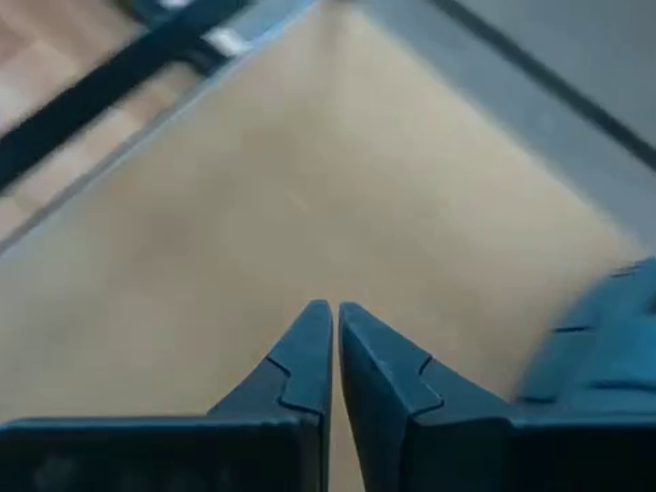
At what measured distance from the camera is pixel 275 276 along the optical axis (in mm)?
271

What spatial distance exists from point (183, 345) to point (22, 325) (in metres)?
0.090

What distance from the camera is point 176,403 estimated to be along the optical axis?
0.795 ft

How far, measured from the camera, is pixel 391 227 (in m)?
0.289

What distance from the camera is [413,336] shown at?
0.890 feet

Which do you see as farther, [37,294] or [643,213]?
[643,213]

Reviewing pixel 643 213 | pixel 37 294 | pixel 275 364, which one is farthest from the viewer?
pixel 643 213

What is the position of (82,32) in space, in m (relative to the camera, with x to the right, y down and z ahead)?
(-0.169, -0.147, 0.295)

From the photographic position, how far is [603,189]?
1.345m

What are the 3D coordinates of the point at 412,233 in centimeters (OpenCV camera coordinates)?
(5.4, -0.8, 29.0)

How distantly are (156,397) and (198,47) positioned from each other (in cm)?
22.8

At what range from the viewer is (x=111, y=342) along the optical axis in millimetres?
245

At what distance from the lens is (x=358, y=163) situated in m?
0.298

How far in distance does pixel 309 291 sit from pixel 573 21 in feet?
5.509

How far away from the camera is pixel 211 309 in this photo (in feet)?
0.851

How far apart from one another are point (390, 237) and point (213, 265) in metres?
0.112

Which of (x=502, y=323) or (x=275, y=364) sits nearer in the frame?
(x=275, y=364)
